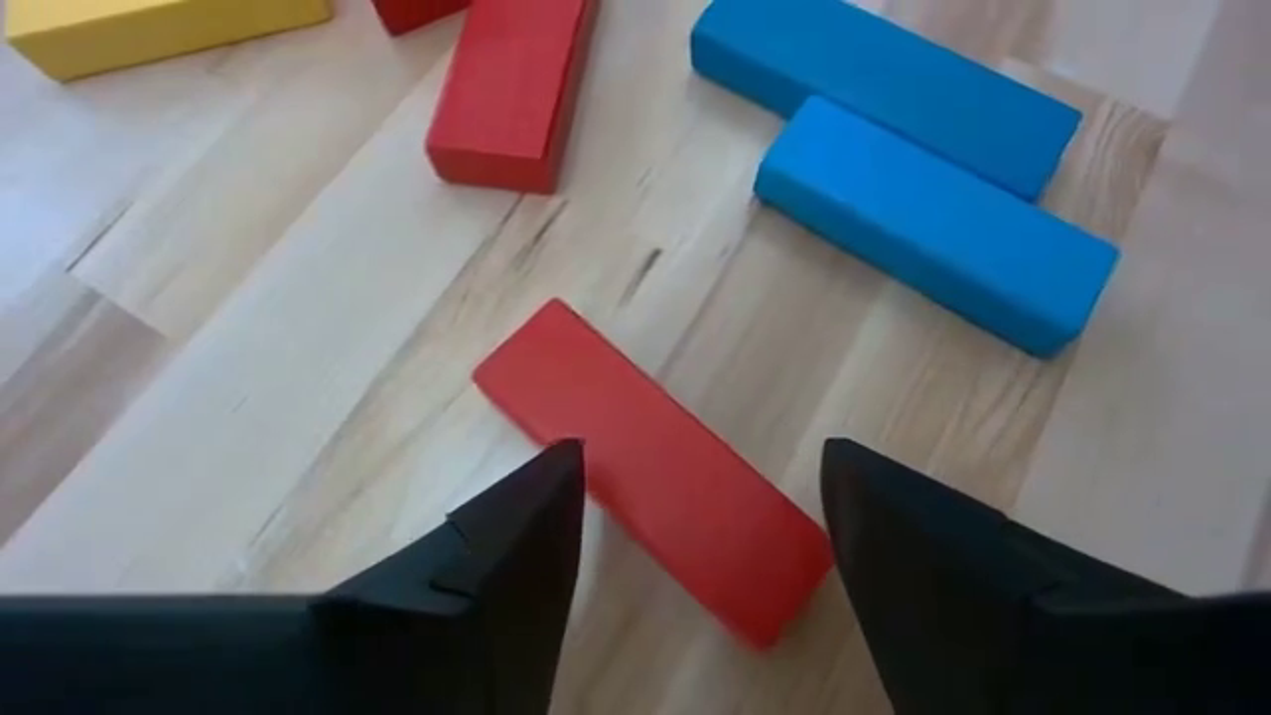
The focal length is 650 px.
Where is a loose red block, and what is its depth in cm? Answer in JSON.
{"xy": [646, 465], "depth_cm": 12.5}
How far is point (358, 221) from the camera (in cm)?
15.7
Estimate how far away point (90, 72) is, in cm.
17.2
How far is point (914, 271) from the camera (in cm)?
14.2
